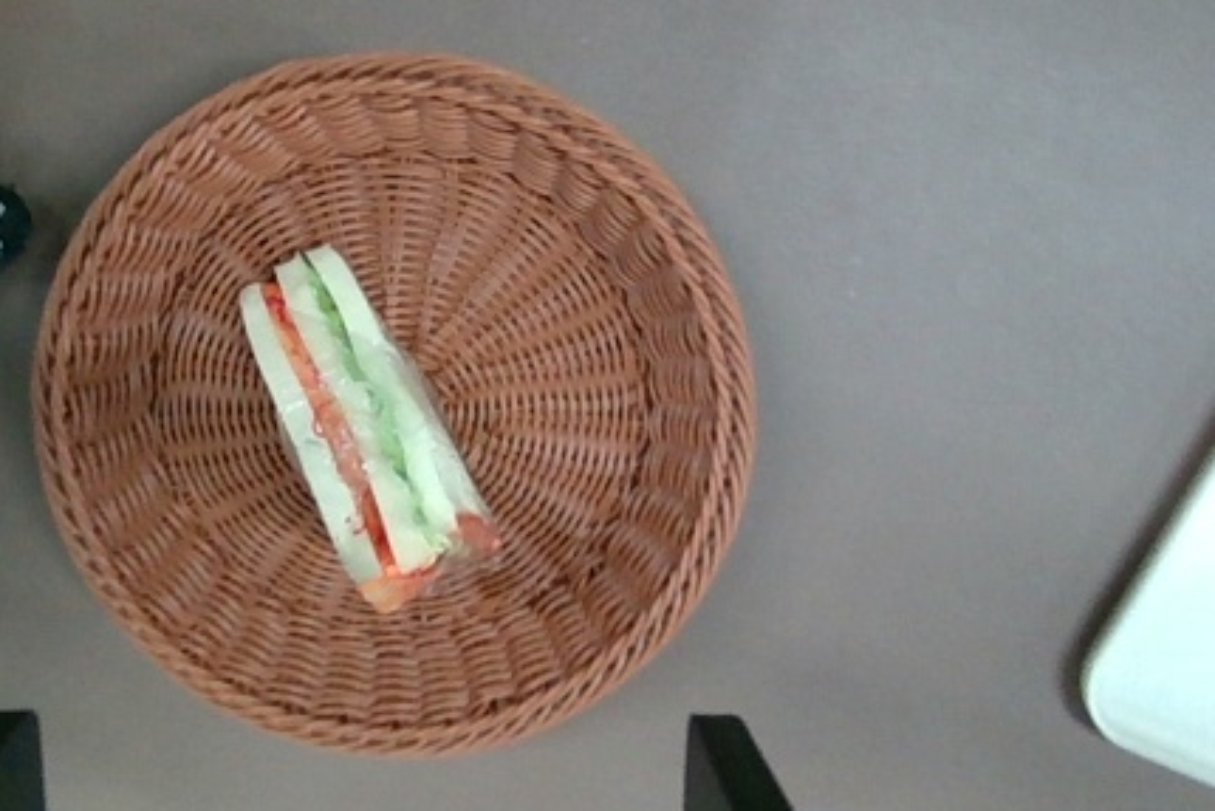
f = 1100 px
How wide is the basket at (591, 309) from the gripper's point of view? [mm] 290
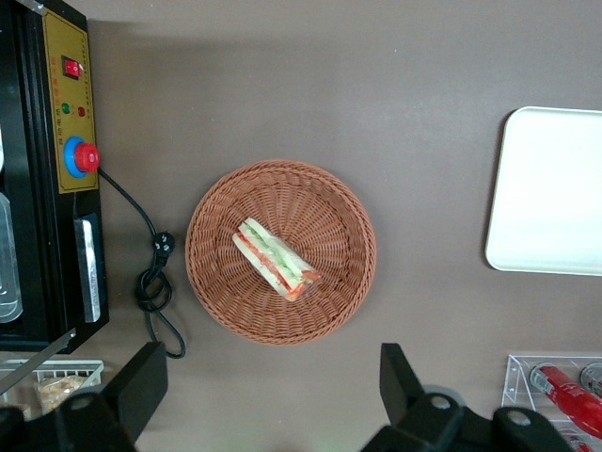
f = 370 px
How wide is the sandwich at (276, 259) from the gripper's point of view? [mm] 55
